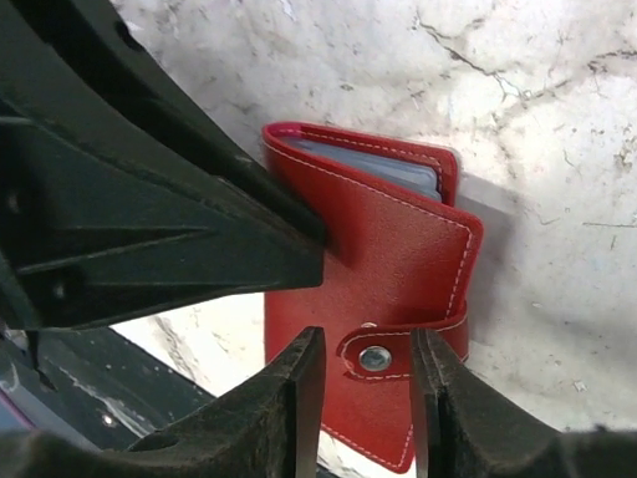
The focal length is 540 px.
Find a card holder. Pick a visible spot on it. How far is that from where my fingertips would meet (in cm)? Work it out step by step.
Where the fingertips would meet: pixel (368, 338), depth ≈ 14.9 cm
Card holder: pixel (406, 239), depth ≈ 15.8 cm
Forward = object depth − fingertip depth = 15.8 − 14.9 = 0.9 cm
Right of the fingertips ≈ 1.1 cm
Down from the fingertips ≈ -2.8 cm
Distance = √(forward² + right² + down²) = √(0.9² + 1.1² + (-2.8)²) = 3.1 cm
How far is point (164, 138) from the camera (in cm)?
14.9
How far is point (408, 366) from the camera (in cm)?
17.0
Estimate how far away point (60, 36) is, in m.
0.13
